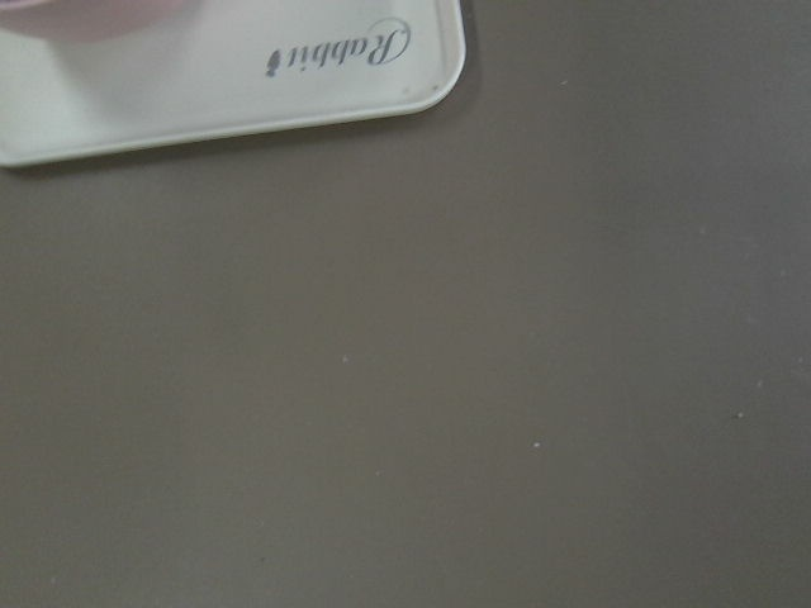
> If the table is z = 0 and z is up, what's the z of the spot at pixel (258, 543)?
Around 0.0 centimeters
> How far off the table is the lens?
Around 33.4 centimeters
